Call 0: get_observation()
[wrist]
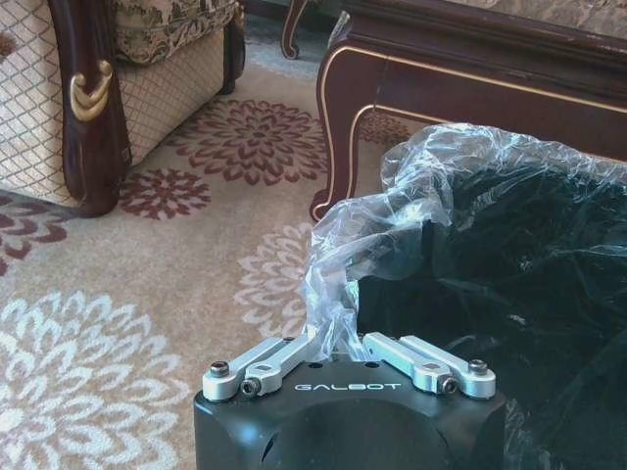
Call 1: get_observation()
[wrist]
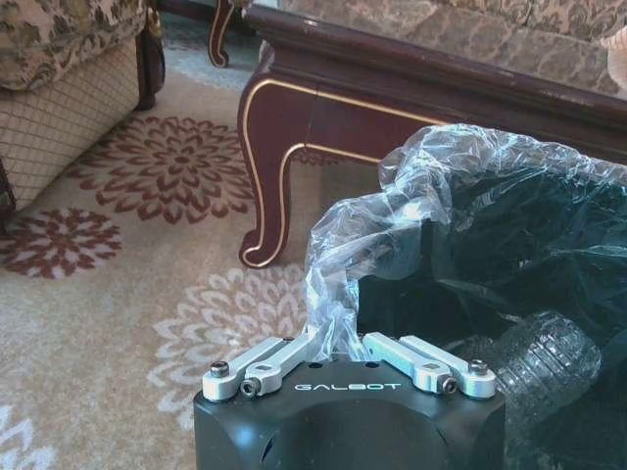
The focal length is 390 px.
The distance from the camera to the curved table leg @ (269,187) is 71 centimetres.
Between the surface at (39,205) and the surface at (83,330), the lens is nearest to the surface at (83,330).
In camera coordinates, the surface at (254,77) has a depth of 60 centimetres.
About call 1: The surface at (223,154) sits 118 centimetres from the camera.
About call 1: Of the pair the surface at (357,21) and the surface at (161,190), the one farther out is the surface at (161,190).
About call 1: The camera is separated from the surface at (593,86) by 58 centimetres.
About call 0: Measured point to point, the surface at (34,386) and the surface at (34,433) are 7 centimetres apart.
